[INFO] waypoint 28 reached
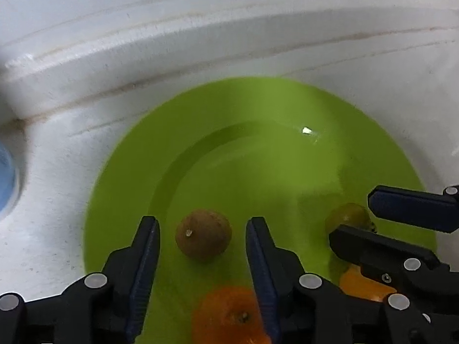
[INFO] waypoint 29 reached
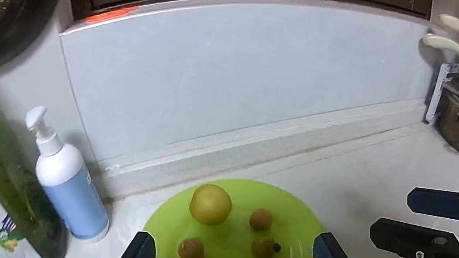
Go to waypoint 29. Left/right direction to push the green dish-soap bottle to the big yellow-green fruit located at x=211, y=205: right.
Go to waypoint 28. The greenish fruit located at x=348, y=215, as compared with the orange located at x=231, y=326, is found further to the right in the image.
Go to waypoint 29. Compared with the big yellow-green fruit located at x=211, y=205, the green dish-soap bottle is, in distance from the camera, closer.
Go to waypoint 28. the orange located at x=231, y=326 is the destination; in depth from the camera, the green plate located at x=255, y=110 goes closer
